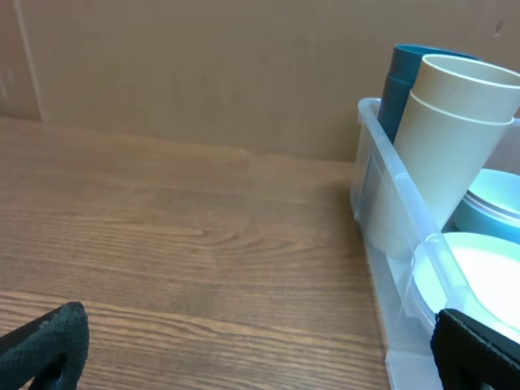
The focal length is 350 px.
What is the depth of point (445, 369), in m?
0.090
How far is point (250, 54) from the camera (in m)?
0.543
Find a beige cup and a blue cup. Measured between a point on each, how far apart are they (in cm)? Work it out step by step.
Beige cup: at (475, 90), depth ≈ 27.0 cm
Blue cup: at (407, 53), depth ≈ 36.6 cm
Difference across the image ≈ 6.9 cm
Depth difference = 36.6 − 27.0 = 9.6 cm
Total distance = √(difference across the image² + depth difference²) = √(6.9² + 9.6²) = 11.8 cm
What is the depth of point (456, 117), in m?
0.286
